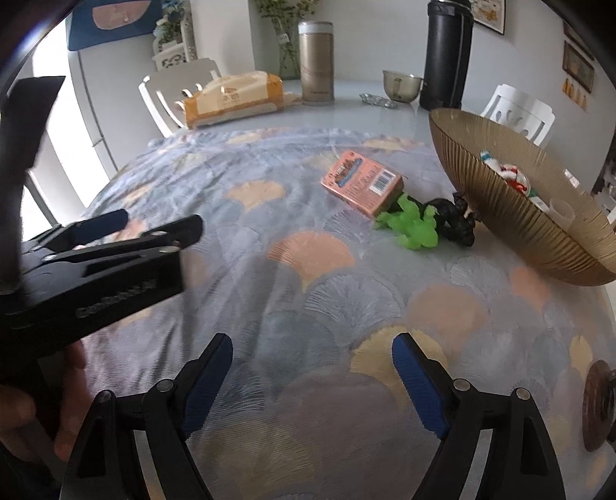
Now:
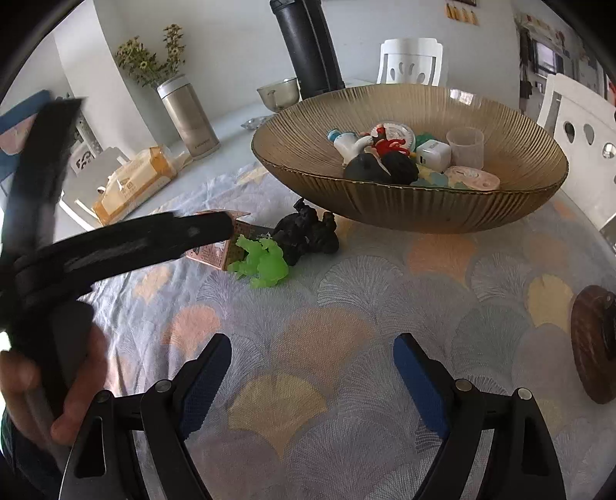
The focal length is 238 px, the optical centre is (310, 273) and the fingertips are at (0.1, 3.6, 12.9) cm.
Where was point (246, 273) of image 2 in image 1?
[394, 227]
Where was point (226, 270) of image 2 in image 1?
[371, 216]
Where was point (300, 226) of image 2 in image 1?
[452, 213]
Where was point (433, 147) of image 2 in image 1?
[540, 204]
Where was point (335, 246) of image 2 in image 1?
[471, 241]
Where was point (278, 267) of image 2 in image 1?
[432, 235]
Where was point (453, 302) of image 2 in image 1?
[534, 323]
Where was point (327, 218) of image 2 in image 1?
[472, 217]
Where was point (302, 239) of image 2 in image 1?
[442, 223]
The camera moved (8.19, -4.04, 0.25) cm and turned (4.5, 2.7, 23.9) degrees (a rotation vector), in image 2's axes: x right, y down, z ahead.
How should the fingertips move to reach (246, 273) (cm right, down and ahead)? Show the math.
Same point in image 1: (394, 227)
Lens distortion: small
Without the rotation = (394, 227) rotated by (-4.5, -2.7, -23.9) degrees = (359, 219)
Disparity in x = 359 - 246 = 113 px
Pixels from centre = 359 - 310 = 49 px
Depth = (focal length · move right - pixels from centre · move ahead) / disparity = (238 · 8.19 - 49 · 0.25) / 113 = (1949.22 - 12.25) / 113 = 1936.97 / 113 = 17.1 cm
Right of the camera ≈ -4.8 cm
Down from the camera ≈ 0.0 cm
From the fingertips = (right, down, depth) - fingertips = (-4.8, 0.0, 17.1) - (0.1, 3.6, 12.9) = (-4.9, -3.6, 4.2) cm
Between the fingers? no
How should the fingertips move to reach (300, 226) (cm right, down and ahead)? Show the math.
Same point in image 1: (452, 213)
Lens distortion: too large to triangulate
Estimated depth ≈ 15.8 cm
Right of the camera = (x - centre x) · depth / focal length = (300 - 310) · 15.8 / 238 = -0.7 cm
Down from the camera = (y - centre y) · depth / focal length = (226 - 273) · 15.8 / 238 = -3.1 cm
From the fingertips = (right, down, depth) - fingertips = (-0.7, -3.1, 15.8) - (0.1, 3.6, 12.9) = (-0.8, -6.7, 2.9) cm
Between the fingers? no
